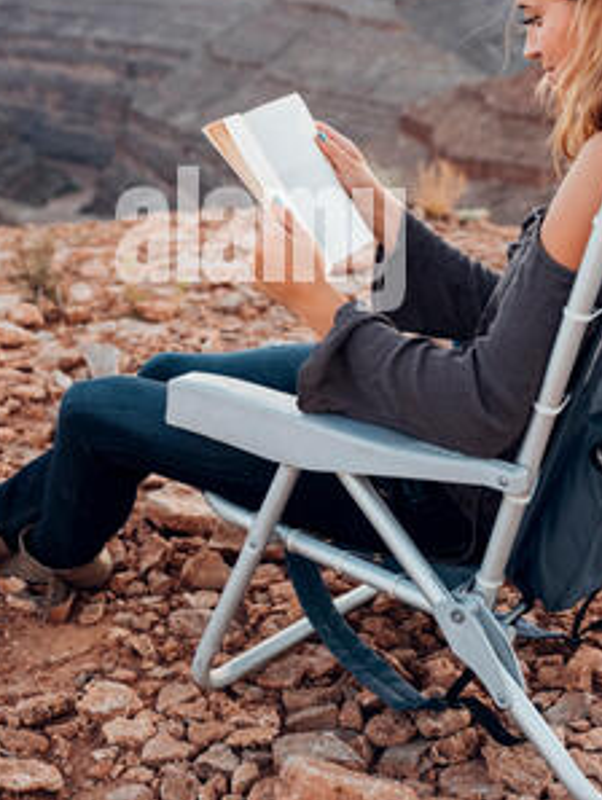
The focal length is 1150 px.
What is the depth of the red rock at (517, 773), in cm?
166.8
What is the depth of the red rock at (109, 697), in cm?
189.9
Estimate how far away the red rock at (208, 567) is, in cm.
228.3
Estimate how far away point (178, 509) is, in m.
2.445
